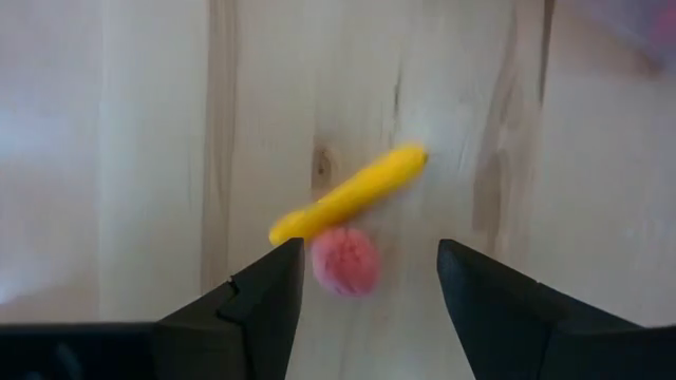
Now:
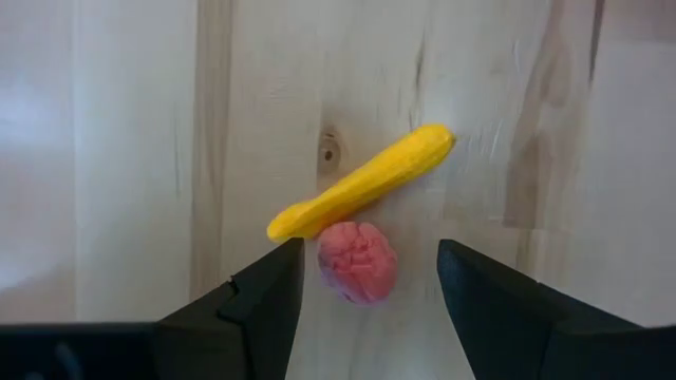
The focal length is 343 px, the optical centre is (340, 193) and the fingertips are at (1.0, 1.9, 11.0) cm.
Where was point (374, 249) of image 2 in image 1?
[360, 250]
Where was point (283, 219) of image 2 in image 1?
[283, 225]
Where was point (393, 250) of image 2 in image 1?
[377, 251]
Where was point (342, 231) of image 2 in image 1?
[333, 235]
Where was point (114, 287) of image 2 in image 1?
[131, 288]
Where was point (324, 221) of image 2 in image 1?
[318, 226]
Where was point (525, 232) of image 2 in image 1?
[491, 234]
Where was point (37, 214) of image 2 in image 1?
[62, 223]
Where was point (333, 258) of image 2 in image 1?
[326, 258]
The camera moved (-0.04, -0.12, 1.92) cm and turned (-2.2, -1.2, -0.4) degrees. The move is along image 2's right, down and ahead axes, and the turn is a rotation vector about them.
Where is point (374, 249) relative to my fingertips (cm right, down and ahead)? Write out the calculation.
Same point in image 1: (360, 250)
Lens distortion: small
Without the rotation = (360, 250) rotated by (2.2, 1.2, 0.4) degrees = (367, 237)
Parallax in y = 237 - 249 = -12 px
Pixels from centre = 237 - 193 = 44 px
Depth = (focal length · move down - pixels from centre · move ahead) / parallax = (343 · (-0.12) - 44 · 1.92) / (-12) = (-41.16 - 84.48) / (-12) = -125.64 / (-12) = 10.5 cm
Right of the camera = (x - centre x) · depth / focal length = (374 - 340) · 10.5 / 343 = 1.0 cm
Down from the camera = (y - centre y) · depth / focal length = (249 - 193) · 10.5 / 343 = 1.7 cm
From the fingertips = (right, down, depth) - fingertips = (1.0, 1.7, 10.5) - (1.0, 1.9, 11.0) = (0.0, -0.2, -0.5) cm
If I closed now, would that point be between the fingertips? yes
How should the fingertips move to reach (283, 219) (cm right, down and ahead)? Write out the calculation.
Same point in image 1: (283, 225)
Lens distortion: small
Without the rotation = (283, 225) rotated by (2.2, 1.2, 0.4) degrees = (290, 211)
Parallax in y = 211 - 219 = -8 px, too small to triangulate
Depth ≈ 11.5 cm
Right of the camera = (x - centre x) · depth / focal length = (283 - 340) · 11.5 / 343 = -1.9 cm
Down from the camera = (y - centre y) · depth / focal length = (219 - 193) · 11.5 / 343 = 0.9 cm
From the fingertips = (right, down, depth) - fingertips = (-1.9, 0.9, 11.5) - (1.0, 1.9, 11.0) = (-2.9, -1.0, 0.5) cm
If I closed now, would that point be between the fingertips? maybe
